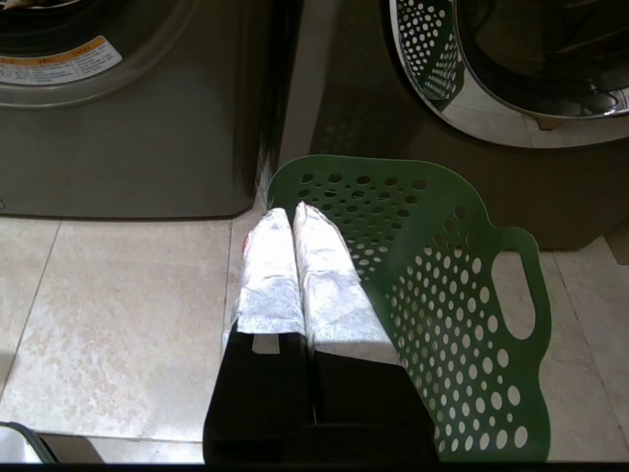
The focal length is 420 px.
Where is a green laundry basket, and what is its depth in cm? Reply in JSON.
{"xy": [404, 208], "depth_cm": 61.7}
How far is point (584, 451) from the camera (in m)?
0.661
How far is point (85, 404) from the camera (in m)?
0.645
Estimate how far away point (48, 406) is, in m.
0.639
